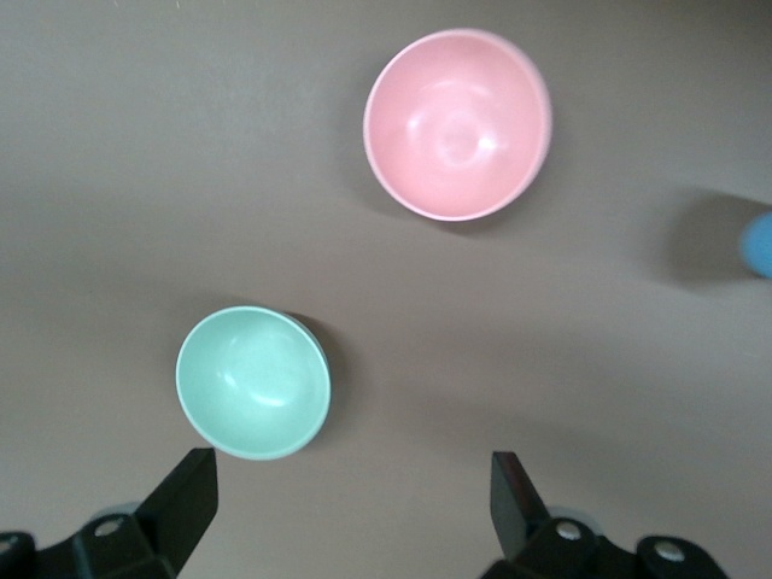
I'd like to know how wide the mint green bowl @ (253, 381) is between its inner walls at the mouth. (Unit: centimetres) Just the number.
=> 13
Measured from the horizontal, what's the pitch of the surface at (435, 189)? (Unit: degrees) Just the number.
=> 28
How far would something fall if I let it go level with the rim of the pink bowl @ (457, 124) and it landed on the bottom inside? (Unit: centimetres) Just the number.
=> 4
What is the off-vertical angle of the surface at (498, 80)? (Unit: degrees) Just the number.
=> 41
